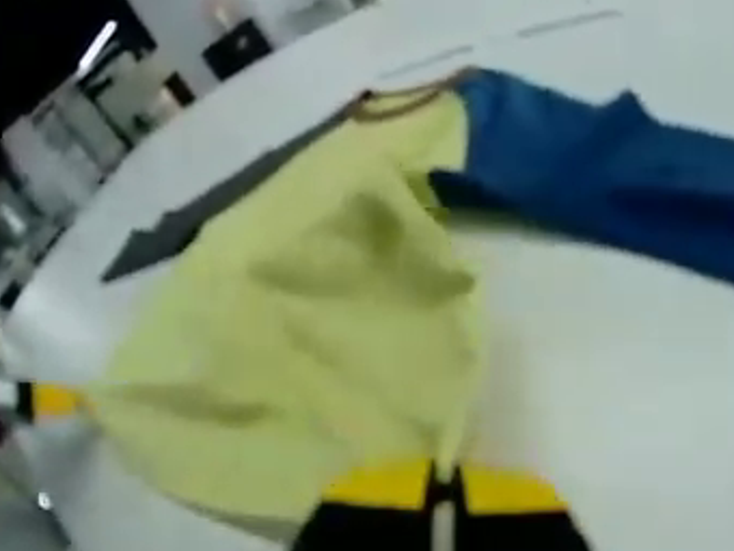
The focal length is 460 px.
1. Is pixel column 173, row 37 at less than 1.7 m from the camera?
Nope
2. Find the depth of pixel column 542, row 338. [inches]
~6.8 in
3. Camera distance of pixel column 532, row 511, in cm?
~8.0 cm
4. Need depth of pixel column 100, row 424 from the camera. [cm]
~32.7 cm
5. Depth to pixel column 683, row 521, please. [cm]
~9.8 cm
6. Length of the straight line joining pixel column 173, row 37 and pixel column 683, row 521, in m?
~3.525 m
